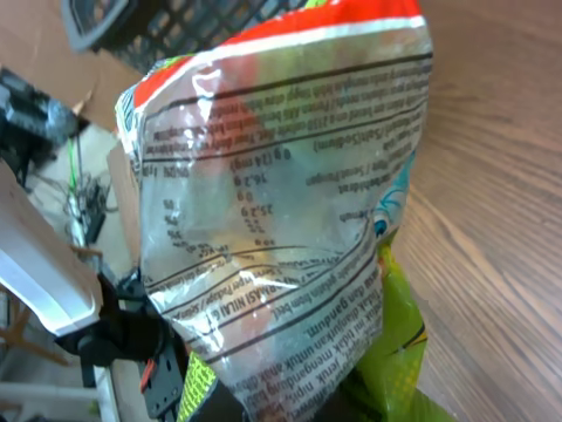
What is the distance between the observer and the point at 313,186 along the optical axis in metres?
0.059

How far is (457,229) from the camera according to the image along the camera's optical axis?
386 millimetres

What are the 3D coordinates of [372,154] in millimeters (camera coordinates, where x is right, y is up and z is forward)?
(15, 9, 62)

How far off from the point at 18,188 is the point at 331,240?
0.351 metres

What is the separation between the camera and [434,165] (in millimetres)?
426

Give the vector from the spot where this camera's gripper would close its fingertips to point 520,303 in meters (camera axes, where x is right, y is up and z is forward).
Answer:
(0.210, -0.046, 0.236)

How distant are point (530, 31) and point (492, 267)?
27.7cm

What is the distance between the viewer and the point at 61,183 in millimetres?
3142

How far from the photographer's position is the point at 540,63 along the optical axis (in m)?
0.404

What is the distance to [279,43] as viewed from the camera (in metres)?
0.055

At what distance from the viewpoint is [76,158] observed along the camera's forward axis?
3.157 metres

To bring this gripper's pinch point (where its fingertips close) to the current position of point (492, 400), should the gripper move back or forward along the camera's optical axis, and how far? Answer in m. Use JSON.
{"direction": "forward", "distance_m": 0.221}

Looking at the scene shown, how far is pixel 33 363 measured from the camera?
223.9cm

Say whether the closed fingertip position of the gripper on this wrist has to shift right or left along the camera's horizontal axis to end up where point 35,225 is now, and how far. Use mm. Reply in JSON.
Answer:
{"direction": "left", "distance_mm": 219}

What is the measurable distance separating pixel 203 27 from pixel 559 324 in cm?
47.0

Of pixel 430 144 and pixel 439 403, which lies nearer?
pixel 439 403

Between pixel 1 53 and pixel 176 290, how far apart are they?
0.911 metres

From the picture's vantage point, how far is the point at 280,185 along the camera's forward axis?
0.190 feet

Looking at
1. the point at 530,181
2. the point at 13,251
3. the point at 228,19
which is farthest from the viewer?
the point at 228,19

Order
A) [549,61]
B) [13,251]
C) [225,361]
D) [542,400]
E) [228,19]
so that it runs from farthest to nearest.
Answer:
[228,19]
[549,61]
[13,251]
[542,400]
[225,361]

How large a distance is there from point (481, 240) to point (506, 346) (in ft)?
0.319

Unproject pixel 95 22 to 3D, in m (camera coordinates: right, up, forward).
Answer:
(-0.248, 0.252, 0.499)

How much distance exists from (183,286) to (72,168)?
3.554 meters

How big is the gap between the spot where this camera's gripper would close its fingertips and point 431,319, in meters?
0.316

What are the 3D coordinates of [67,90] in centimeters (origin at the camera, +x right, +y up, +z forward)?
(-46.8, 26.3, 81.8)

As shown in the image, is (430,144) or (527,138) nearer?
(527,138)

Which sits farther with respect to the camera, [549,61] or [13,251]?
[549,61]
